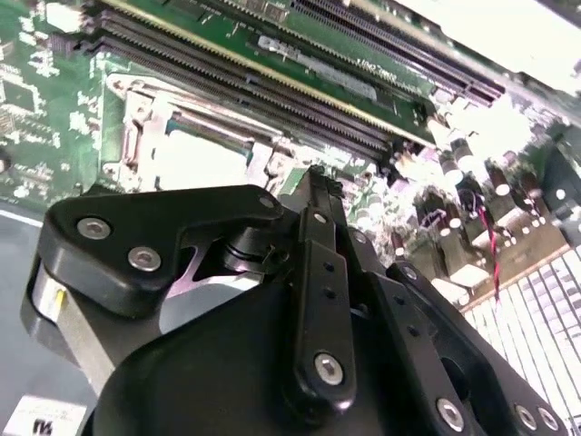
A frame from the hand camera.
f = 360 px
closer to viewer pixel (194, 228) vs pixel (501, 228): pixel (194, 228)
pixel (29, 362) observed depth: 184 mm
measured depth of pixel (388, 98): 141 mm
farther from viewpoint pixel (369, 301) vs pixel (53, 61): pixel (53, 61)
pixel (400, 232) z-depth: 214 mm
